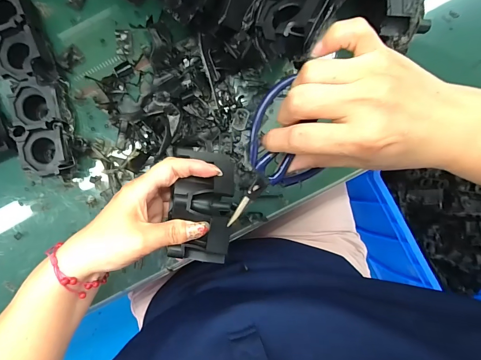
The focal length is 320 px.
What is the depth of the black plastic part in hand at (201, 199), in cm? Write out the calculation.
Opposite edges: (205, 151), (196, 261)
Real span ≈ 9.2 cm
Span in pixels = √((205 − 196)² + (261 − 151)²) = 110 px
Distance from the camera = focal length × real span / span in pixels = 320 × 9.2 / 110 = 26.8 cm
